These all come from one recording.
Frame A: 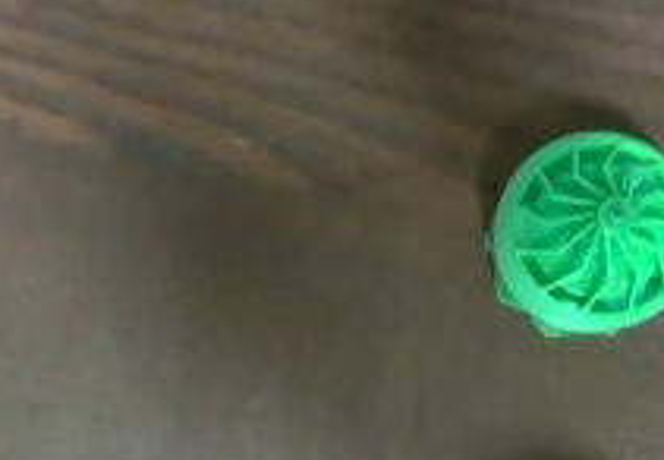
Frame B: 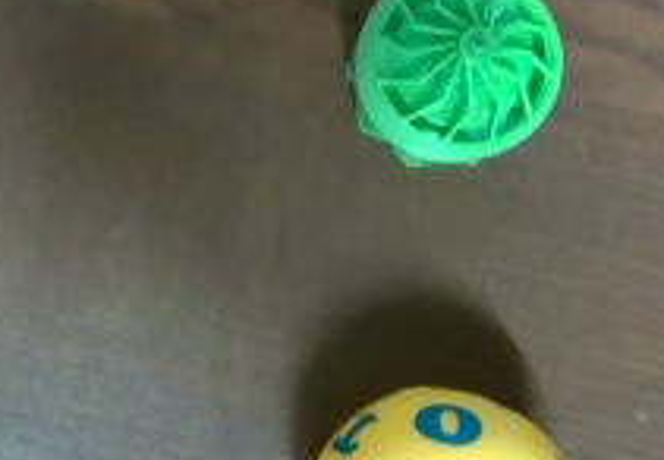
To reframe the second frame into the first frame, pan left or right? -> left
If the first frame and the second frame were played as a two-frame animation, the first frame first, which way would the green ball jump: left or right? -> left
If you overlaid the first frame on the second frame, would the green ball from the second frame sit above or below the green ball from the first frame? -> above
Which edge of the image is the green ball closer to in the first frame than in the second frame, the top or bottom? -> bottom
